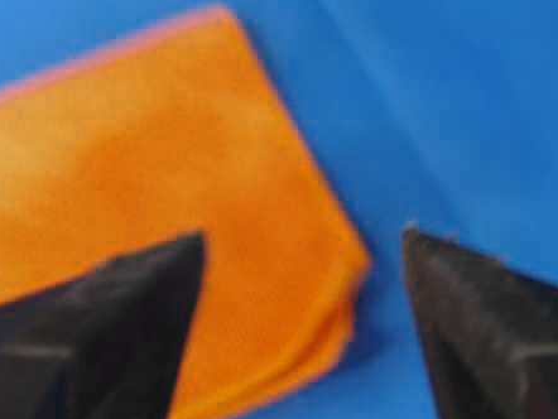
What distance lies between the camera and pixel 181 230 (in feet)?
1.00

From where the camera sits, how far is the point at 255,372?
0.28m

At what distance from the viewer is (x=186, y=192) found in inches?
12.18

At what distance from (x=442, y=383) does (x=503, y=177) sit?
0.615 ft

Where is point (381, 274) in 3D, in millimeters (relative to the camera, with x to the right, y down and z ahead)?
(37, 23, 294)

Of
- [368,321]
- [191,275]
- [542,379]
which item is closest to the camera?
[542,379]

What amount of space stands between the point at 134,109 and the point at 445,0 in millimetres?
133

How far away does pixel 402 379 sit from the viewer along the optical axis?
28.1 centimetres

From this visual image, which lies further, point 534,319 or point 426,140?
point 426,140

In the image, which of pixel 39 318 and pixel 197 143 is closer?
pixel 39 318

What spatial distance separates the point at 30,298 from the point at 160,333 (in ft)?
0.08

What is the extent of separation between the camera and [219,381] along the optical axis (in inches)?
11.14

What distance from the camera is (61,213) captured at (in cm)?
31.0

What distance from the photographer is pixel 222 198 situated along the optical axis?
0.31m

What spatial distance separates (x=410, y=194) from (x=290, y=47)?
8.0 centimetres

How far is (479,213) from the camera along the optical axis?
29.6 centimetres

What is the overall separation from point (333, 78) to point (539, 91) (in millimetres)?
80

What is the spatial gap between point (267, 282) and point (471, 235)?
0.07m

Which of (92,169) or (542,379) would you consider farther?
(92,169)

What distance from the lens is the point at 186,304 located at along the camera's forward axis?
0.463 ft

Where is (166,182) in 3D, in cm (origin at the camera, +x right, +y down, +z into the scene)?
(-4.3, -1.0, 31.2)

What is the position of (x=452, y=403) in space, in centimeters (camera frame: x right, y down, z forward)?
(2.6, 2.9, 12.2)

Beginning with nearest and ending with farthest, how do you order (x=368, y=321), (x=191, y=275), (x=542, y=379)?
1. (x=542, y=379)
2. (x=191, y=275)
3. (x=368, y=321)
